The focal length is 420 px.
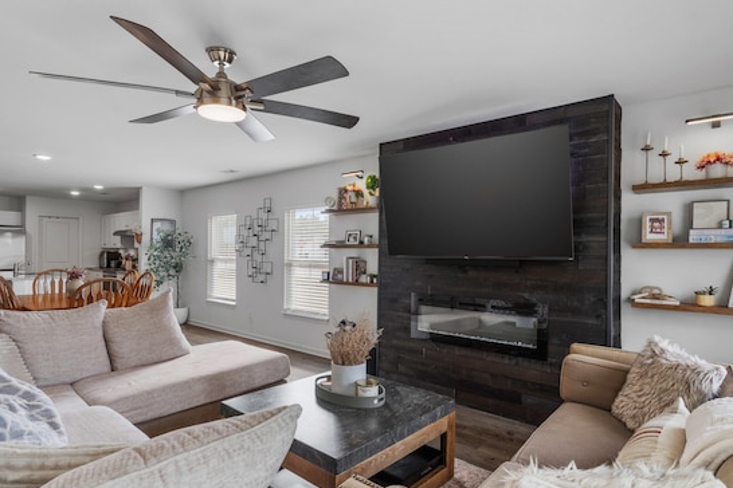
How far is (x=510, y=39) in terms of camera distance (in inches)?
86.5

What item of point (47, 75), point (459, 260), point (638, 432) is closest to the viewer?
point (638, 432)

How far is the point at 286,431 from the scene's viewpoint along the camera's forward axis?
0.96 metres

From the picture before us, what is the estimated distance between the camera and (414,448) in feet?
6.60

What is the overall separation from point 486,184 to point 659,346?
5.51 ft

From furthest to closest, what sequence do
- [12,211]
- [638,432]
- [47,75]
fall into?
[12,211]
[47,75]
[638,432]

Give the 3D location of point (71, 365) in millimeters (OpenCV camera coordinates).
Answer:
(-1835, 762, 2685)

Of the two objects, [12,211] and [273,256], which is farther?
[12,211]

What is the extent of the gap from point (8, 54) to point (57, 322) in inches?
62.5

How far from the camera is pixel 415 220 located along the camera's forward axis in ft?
12.3

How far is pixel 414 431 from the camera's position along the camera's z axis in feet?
6.55

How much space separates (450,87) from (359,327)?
1.75 metres

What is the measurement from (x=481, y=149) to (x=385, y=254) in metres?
1.51

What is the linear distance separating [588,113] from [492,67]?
3.19 ft

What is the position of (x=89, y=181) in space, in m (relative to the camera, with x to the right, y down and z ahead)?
(-4.30, -0.97, 6.73)

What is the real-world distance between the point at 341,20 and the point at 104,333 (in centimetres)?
255

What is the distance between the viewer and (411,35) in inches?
86.0

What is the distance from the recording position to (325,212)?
4.85 metres

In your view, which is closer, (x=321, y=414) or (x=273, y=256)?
(x=321, y=414)

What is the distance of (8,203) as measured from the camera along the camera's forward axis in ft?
28.6

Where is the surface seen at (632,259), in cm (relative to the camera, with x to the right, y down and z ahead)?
(200, 12, 303)

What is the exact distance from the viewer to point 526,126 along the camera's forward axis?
331 centimetres

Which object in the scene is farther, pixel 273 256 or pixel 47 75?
pixel 273 256
